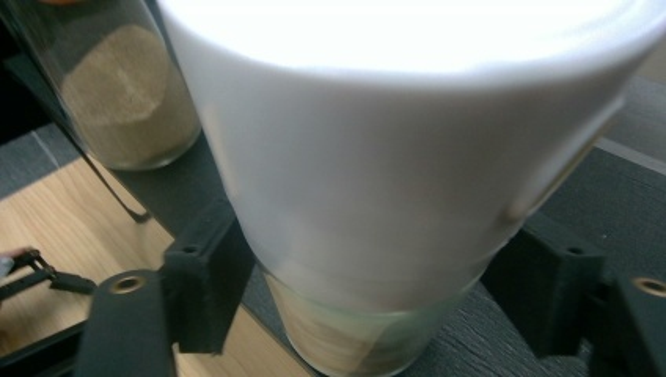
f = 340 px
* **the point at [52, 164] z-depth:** 123.2 cm
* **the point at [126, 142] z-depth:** 17.5 cm
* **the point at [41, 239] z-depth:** 41.2 cm
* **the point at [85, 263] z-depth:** 39.1 cm
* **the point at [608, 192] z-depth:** 17.3 cm
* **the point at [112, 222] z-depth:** 42.6 cm
